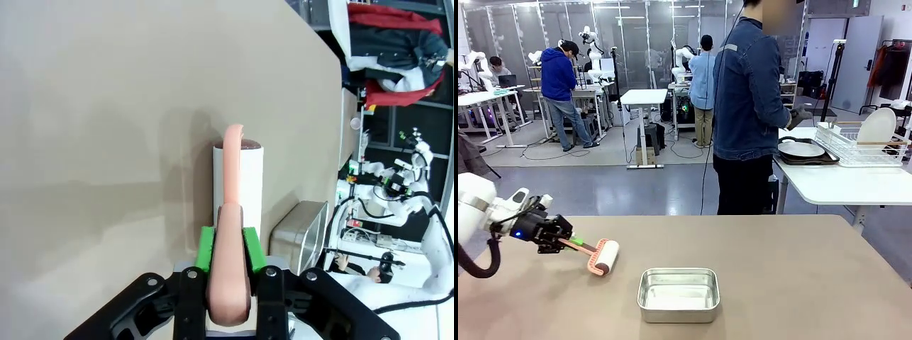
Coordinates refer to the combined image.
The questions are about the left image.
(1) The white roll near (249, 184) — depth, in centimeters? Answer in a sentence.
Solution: I'd estimate 21.9 cm.
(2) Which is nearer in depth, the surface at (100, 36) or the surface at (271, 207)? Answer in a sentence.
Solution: The nearer one is the surface at (100, 36).
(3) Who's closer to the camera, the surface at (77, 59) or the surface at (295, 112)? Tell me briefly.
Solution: Should be the surface at (77, 59).
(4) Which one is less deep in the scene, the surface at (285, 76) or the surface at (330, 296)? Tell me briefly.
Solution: Going with the surface at (330, 296).
